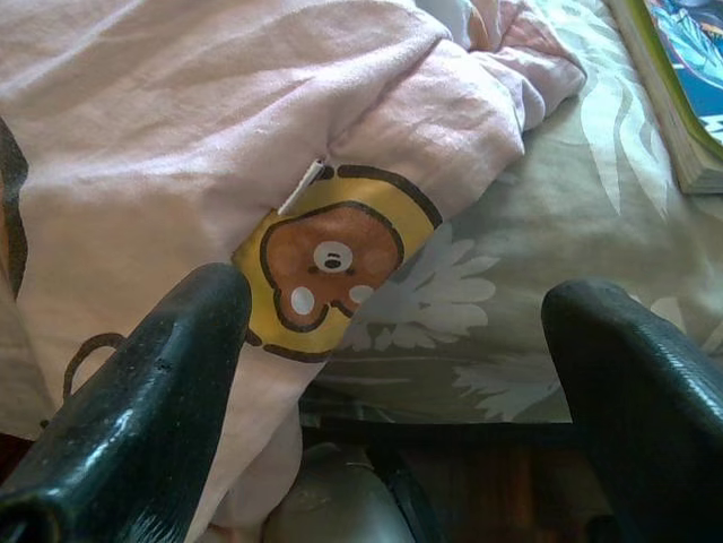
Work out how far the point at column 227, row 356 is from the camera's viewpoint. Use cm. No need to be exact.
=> About 9 centimetres.
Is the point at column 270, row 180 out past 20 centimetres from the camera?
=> No.
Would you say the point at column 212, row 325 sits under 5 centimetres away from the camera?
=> No.
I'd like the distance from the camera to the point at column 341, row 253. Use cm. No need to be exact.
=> About 15 centimetres.
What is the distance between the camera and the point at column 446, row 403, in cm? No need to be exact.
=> About 30 centimetres.
